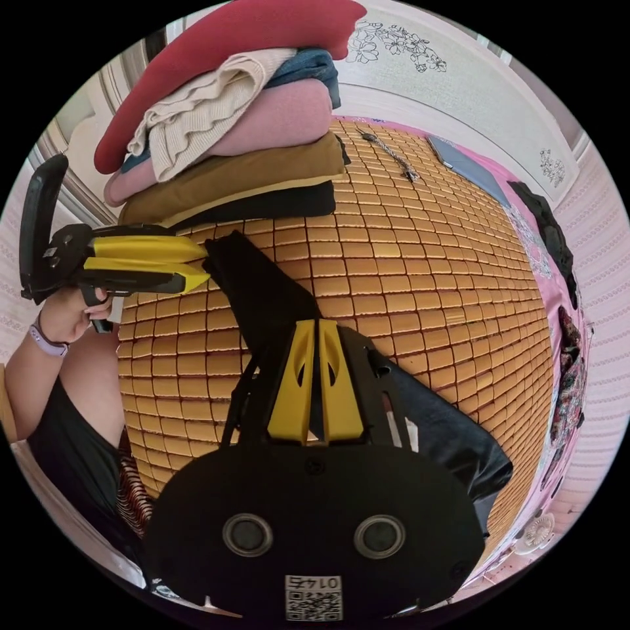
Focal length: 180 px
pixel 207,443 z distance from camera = 13 centimetres
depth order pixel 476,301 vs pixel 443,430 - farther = pixel 476,301
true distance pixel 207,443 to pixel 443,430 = 23 centimetres
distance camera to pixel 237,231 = 18 centimetres
